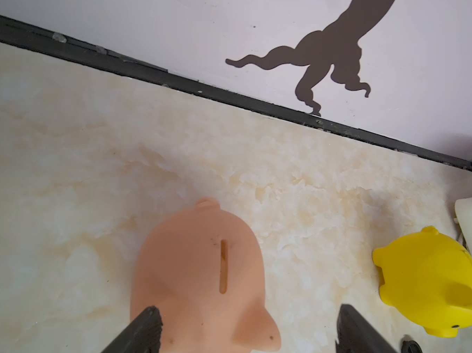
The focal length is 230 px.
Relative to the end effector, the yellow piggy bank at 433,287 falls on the right.
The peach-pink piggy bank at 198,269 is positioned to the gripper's left.
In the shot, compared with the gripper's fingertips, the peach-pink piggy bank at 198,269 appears higher.
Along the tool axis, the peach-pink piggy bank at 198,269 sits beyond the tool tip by 43 millimetres.
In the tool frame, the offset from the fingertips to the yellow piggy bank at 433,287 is 218 millimetres right, 131 millimetres down and 131 millimetres forward.
